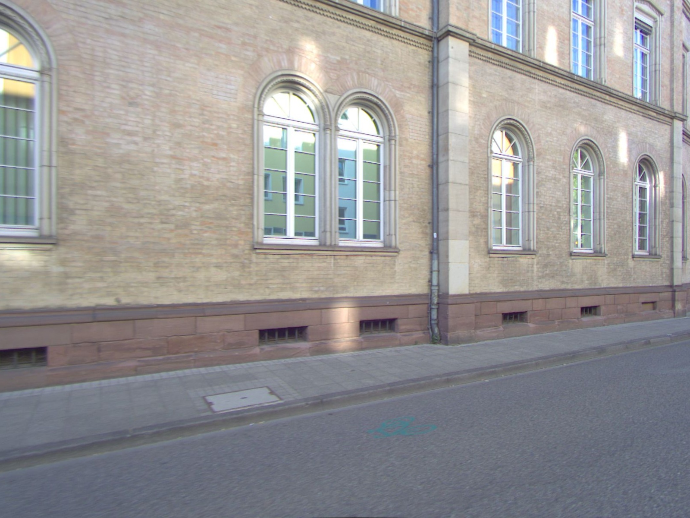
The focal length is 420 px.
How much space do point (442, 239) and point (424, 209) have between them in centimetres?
70

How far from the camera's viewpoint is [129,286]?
5.96 m

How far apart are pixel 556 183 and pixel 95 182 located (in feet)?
31.2

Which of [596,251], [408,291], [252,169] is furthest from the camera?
[596,251]

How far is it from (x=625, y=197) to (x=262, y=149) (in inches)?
408

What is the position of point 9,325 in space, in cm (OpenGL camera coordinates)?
(-403, -77, -525)

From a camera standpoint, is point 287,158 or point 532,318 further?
point 532,318

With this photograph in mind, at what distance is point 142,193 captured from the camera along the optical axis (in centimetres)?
602

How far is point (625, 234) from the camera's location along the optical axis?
11.6m

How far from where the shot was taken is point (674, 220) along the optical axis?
12785 mm

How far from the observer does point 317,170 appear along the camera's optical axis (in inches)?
298

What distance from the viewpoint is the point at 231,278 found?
261 inches

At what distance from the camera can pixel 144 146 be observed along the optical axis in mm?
6019

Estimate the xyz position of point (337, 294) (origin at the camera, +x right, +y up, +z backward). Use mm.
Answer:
(-122, -599, -7465)

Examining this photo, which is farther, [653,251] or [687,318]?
[653,251]

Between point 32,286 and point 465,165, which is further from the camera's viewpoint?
point 465,165

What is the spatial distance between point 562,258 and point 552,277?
1.96 ft

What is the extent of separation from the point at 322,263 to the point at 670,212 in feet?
38.7

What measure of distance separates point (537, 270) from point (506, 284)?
3.59ft

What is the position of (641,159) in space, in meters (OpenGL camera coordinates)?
(8.81, 2.85, -12.34)

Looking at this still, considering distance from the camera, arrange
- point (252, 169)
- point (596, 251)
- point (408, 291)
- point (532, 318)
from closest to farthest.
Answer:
point (252, 169) → point (408, 291) → point (532, 318) → point (596, 251)

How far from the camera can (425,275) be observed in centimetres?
851

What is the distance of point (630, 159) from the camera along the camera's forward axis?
1176 centimetres
